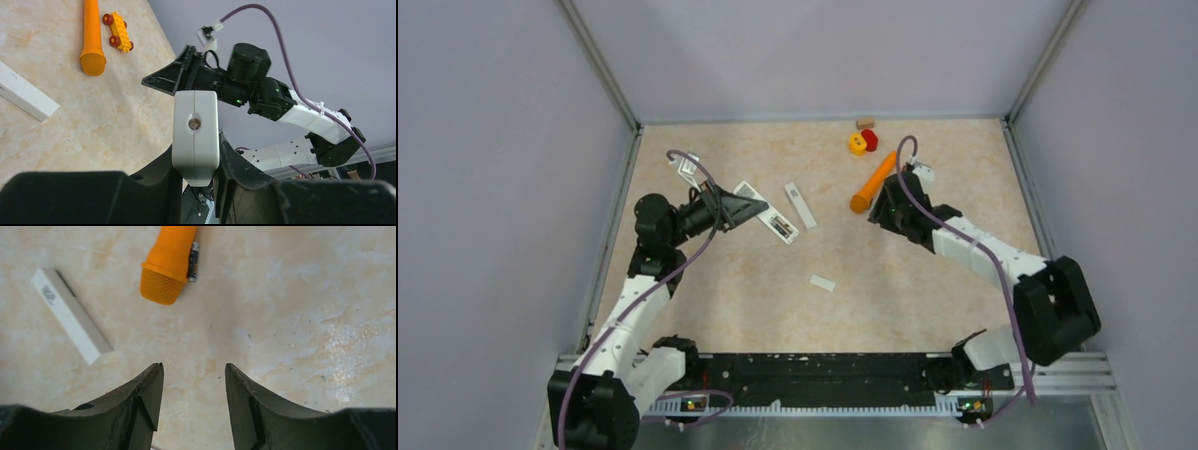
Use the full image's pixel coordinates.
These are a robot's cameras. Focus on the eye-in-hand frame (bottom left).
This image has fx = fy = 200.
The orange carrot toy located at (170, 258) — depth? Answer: 19.8 cm
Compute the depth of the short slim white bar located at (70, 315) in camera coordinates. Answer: 26.8 cm
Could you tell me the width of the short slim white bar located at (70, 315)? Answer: 3.7 cm
